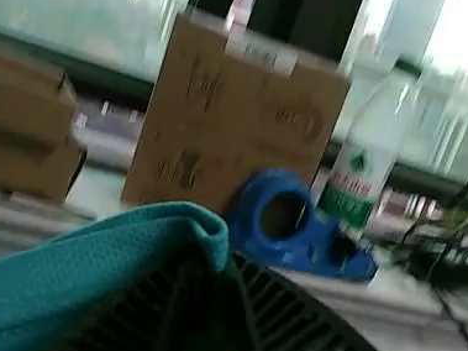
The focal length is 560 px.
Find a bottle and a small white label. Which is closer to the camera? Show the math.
Bottle: pixel (371, 147), depth ≈ 61.6 cm
Small white label: pixel (277, 59), depth ≈ 53.8 cm
Depths: 53.8 < 61.6
Closer: small white label
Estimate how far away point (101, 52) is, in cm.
75.1
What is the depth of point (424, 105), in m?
0.883
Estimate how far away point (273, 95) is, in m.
0.549
